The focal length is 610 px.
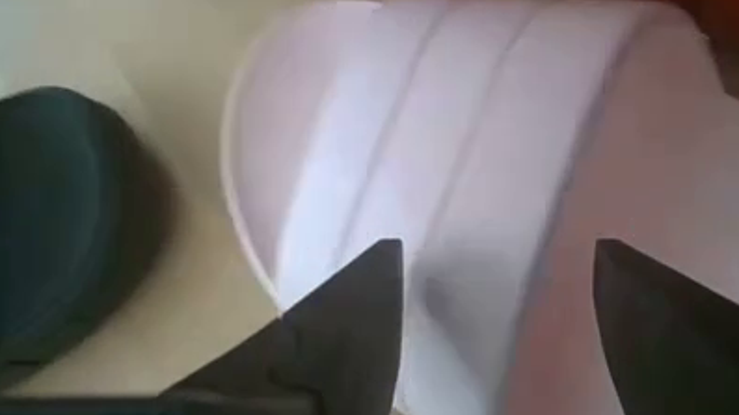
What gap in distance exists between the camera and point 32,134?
22.8 cm

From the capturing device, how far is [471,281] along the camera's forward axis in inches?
4.22

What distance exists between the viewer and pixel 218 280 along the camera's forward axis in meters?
0.209

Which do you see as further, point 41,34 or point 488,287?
point 41,34

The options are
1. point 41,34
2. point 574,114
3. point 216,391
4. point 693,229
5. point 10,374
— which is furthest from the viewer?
point 41,34

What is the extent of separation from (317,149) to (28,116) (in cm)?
14.3

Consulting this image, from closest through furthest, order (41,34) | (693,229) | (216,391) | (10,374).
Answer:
1. (216,391)
2. (693,229)
3. (10,374)
4. (41,34)

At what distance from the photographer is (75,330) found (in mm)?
220

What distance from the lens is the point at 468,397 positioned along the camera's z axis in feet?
0.350

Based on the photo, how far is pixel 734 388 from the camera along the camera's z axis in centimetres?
6.2

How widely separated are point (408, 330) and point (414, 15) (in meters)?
0.070

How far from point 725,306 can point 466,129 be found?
2.27 inches

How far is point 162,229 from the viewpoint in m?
0.226

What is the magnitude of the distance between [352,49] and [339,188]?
0.035m

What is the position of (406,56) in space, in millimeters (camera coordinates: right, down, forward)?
(8, -33, 132)

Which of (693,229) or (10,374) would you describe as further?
(10,374)

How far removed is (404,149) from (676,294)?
0.063 metres

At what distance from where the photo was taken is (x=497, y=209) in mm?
107

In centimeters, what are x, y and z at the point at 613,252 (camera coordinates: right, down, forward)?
(4.0, 0.7, 9.5)

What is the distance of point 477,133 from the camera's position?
0.113m

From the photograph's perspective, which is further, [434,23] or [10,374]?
[10,374]

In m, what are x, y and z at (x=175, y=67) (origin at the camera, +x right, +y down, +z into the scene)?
(-0.075, -0.056, 0.248)

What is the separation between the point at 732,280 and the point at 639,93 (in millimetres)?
52
